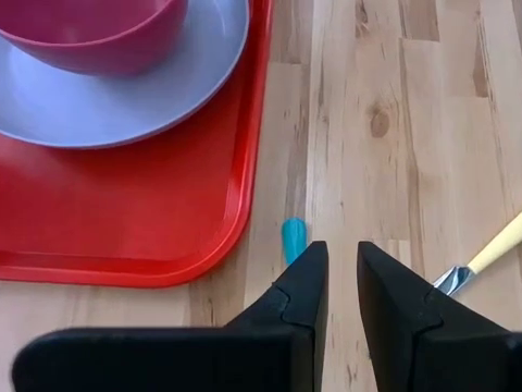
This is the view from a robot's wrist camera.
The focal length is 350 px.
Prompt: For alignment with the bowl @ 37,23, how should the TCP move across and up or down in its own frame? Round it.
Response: Left by 23 centimetres, up by 9 centimetres

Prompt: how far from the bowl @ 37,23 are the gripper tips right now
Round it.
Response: Approx. 32 centimetres

